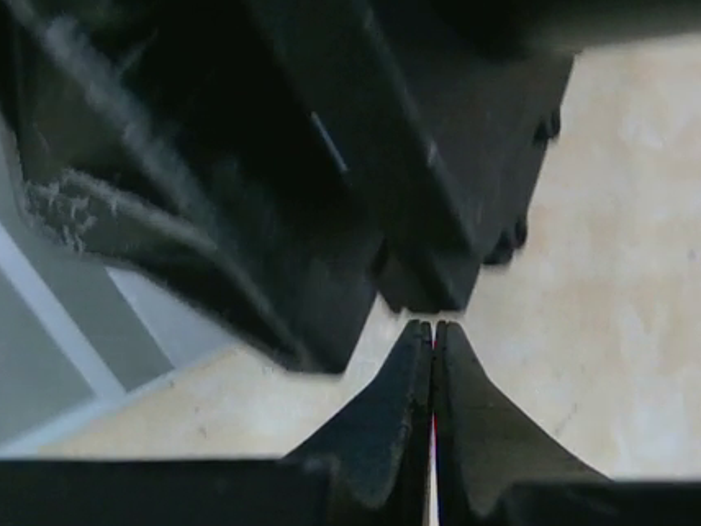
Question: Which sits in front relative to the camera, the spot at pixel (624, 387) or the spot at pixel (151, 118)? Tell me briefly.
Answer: Going with the spot at pixel (151, 118).

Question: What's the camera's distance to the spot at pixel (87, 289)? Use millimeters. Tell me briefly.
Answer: Close to 168 mm.

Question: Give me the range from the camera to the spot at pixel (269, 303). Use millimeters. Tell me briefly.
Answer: Around 85 mm.

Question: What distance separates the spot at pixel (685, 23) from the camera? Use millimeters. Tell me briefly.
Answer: Maybe 57 mm.

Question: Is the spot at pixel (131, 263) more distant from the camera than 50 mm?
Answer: yes

